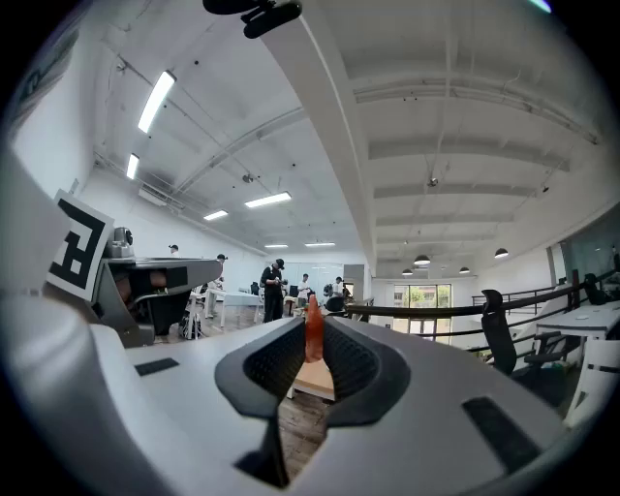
How far off is the surface at (237, 239) from the surface at (380, 163) in m? Just the number. -> 6.26
How far off is the surface at (237, 239) from whoever took this picture in m? Just the number. -> 6.35
I'd like the distance from the camera to the surface at (192, 298). Give it in m. Just the number. -> 1.99
Determine the distance from the surface at (307, 138) to the surface at (271, 188). Give it in m. Just the number. -> 2.02
